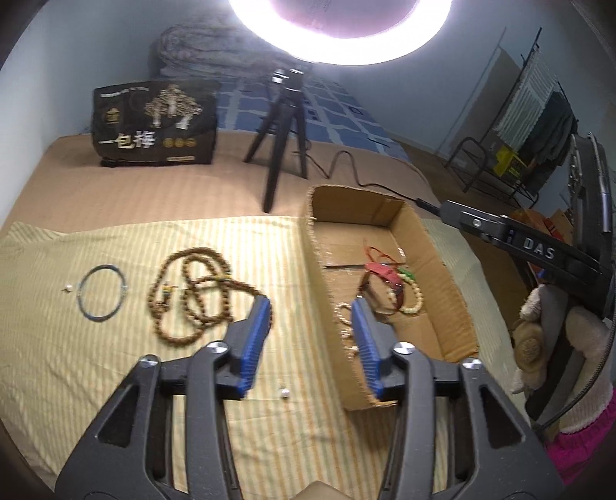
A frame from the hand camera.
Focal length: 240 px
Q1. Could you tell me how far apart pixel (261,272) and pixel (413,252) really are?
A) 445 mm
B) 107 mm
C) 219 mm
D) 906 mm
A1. C

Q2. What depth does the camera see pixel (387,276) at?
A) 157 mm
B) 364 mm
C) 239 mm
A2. C

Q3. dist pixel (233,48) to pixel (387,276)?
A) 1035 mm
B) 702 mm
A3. A

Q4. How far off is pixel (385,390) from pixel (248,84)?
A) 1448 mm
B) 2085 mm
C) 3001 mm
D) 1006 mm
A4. D

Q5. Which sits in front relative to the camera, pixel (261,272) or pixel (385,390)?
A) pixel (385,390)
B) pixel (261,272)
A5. A

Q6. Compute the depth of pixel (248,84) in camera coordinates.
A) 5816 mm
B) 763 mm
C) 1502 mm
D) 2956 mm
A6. B

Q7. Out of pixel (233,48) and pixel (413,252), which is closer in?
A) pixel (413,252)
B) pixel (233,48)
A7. A

